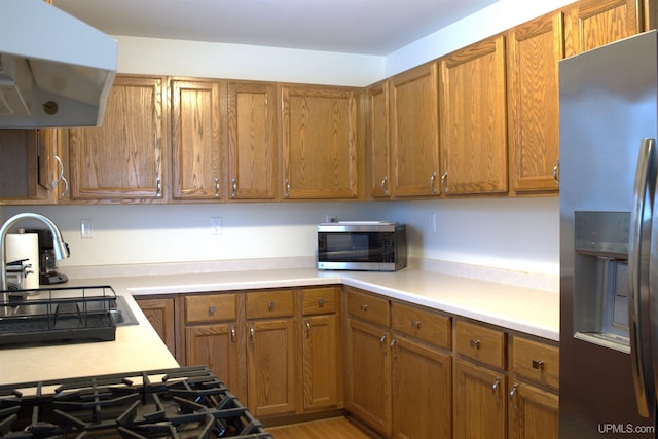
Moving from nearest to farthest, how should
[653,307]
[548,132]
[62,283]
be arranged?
[653,307] → [548,132] → [62,283]

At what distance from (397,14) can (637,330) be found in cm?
242

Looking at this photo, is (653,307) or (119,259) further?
(119,259)

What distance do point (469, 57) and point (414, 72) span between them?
0.48m

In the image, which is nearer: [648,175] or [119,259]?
[648,175]

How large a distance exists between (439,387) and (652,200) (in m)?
1.44

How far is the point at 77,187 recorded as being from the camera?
11.2 feet

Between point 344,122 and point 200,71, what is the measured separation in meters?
0.97

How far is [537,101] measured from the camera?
249 cm

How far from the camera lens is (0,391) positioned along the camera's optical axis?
52.7 inches

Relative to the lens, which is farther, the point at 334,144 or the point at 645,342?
the point at 334,144

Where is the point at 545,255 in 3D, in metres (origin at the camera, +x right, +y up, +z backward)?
(1.04, -0.17, -2.96)

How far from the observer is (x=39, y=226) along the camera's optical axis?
3.67 metres

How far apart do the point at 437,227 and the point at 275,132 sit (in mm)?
1168

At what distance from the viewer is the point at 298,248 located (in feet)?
13.9

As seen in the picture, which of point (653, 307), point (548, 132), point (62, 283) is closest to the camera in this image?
point (653, 307)

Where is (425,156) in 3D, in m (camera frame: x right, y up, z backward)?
(0.51, 0.34, -3.29)

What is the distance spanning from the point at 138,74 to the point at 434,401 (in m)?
2.41

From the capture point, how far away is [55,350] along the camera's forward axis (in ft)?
5.74

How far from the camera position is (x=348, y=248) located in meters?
3.85

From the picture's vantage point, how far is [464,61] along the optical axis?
9.75 ft

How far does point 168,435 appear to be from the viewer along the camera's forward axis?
106 cm

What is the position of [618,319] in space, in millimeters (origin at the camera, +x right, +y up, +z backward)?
(782, -269, -1664)
